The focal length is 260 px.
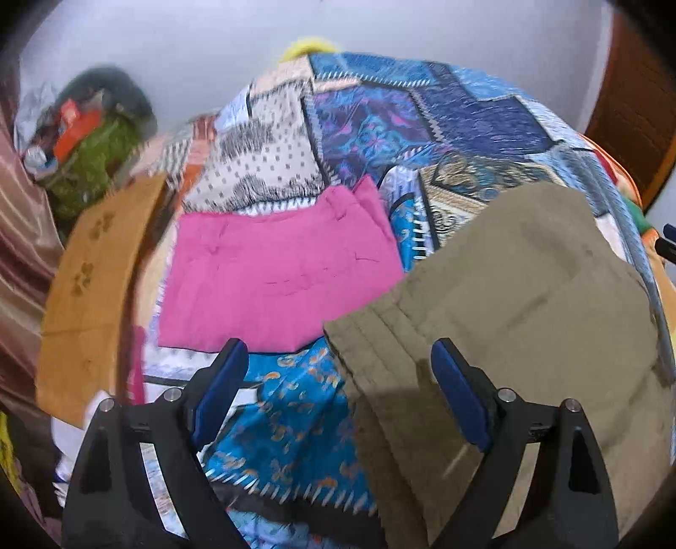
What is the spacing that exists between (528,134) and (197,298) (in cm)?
53.8

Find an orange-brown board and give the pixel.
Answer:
[88,287]

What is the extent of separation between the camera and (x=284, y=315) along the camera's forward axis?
22.5 cm

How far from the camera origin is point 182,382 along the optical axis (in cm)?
19.0

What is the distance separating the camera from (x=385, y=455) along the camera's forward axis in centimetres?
12.0

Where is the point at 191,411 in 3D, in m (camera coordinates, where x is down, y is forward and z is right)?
(0.041, 0.060, -0.044)

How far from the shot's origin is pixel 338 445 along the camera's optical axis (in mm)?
149

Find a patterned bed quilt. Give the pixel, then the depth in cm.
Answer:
(422, 126), 35.6 cm

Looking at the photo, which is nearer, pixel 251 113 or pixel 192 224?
pixel 192 224

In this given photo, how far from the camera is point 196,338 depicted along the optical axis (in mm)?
211

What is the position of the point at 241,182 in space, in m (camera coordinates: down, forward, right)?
(-0.124, 0.325, -0.136)

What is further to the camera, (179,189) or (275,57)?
(275,57)

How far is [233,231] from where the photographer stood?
11.21 inches

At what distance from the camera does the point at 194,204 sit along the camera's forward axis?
1.055 feet

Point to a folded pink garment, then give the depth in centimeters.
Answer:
[278, 275], 24.8 centimeters

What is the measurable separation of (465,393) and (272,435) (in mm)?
156

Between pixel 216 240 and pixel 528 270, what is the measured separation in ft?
0.995

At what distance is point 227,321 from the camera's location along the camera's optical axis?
22.2 cm

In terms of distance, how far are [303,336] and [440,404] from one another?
12.7 centimetres

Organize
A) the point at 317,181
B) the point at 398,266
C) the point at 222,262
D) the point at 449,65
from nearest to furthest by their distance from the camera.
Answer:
the point at 398,266
the point at 222,262
the point at 317,181
the point at 449,65
